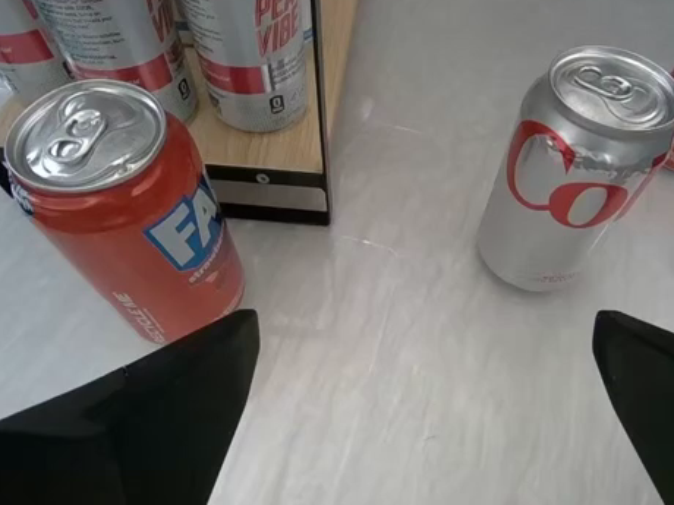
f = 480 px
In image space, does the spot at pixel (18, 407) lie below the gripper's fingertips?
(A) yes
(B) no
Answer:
A
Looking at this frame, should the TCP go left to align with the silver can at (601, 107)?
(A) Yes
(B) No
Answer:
B
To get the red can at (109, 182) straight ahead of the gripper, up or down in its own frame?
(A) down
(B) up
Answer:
B
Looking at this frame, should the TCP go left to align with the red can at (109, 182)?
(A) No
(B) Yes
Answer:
B
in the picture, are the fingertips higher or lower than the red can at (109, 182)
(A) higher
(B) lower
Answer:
B
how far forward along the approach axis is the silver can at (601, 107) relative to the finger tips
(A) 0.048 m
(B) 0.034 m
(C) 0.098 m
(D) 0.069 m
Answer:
C
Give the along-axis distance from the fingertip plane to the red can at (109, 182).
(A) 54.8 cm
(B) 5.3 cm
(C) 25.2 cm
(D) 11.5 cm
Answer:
B
